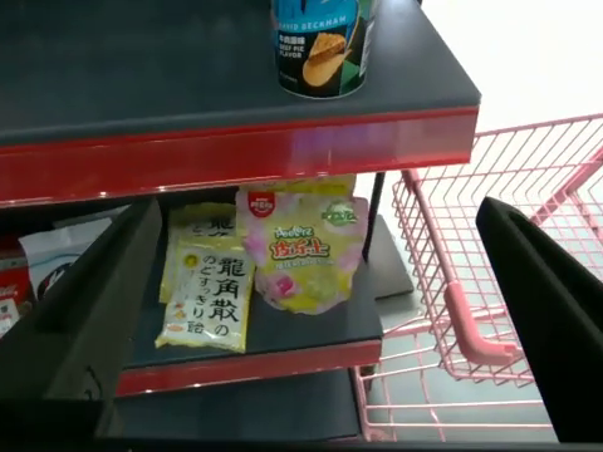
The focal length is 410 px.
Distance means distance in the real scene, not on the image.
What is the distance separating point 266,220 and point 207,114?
283 millimetres

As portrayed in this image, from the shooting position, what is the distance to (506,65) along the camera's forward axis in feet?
7.097

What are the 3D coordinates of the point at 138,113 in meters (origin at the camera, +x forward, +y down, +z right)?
(0.268, -0.075, -0.109)

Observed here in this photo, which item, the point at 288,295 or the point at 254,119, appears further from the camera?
the point at 288,295

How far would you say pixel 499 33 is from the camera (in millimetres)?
2330

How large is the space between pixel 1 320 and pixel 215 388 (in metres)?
0.502

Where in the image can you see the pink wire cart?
[588,226]

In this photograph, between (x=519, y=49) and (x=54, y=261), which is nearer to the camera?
(x=54, y=261)

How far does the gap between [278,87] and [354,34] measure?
6.5cm

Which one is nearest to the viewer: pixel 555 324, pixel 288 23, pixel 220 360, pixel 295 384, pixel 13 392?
pixel 13 392

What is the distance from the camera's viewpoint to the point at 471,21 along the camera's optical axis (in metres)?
2.397

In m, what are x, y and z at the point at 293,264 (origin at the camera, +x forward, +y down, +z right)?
(0.573, 0.054, -0.012)

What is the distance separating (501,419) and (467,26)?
214.0cm

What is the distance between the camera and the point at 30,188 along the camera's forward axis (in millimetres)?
266

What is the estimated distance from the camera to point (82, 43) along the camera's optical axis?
33.6 centimetres

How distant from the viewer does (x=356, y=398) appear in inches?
37.53

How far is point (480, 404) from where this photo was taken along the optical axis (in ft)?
3.376

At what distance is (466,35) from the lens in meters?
2.315
